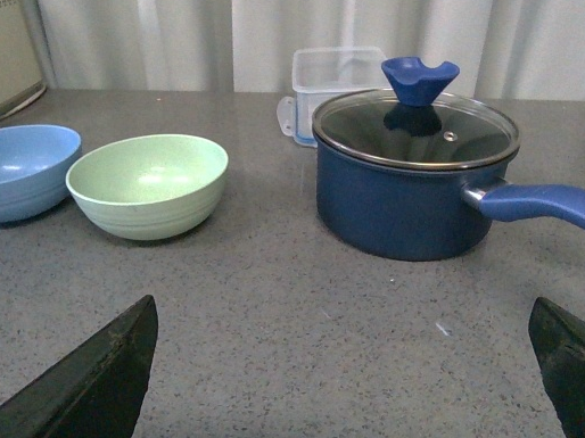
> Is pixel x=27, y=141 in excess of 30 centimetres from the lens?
Yes.
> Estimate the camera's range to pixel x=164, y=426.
That's 24.7 centimetres.
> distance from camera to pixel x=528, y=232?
Roughly 40.0 centimetres.
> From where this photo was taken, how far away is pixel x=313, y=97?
That's 52.2 centimetres.
